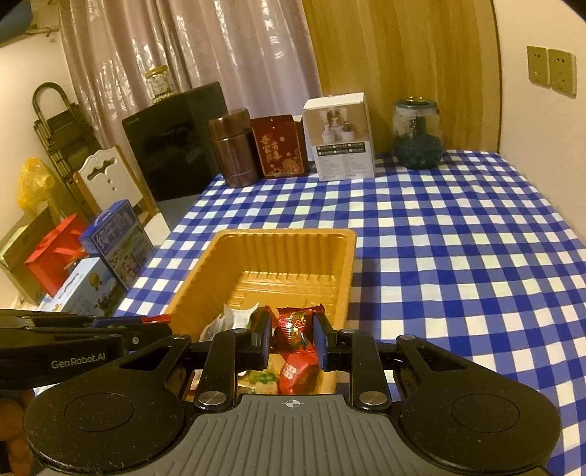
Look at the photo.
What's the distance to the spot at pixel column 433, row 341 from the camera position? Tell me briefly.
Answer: In camera coordinates, the spot at pixel column 433, row 341 has a depth of 27.3 cm.
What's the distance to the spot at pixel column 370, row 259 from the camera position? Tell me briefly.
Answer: In camera coordinates, the spot at pixel column 370, row 259 has a depth of 40.2 cm.
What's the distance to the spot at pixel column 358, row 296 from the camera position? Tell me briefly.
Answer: In camera coordinates, the spot at pixel column 358, row 296 has a depth of 35.5 cm.
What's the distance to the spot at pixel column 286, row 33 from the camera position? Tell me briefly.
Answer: In camera coordinates, the spot at pixel column 286, row 33 has a depth of 109.8 cm.
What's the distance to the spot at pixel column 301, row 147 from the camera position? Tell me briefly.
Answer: In camera coordinates, the spot at pixel column 301, row 147 has a depth of 63.4 cm.
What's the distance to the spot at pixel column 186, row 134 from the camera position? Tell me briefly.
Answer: In camera coordinates, the spot at pixel column 186, row 134 has a depth of 80.6 cm.
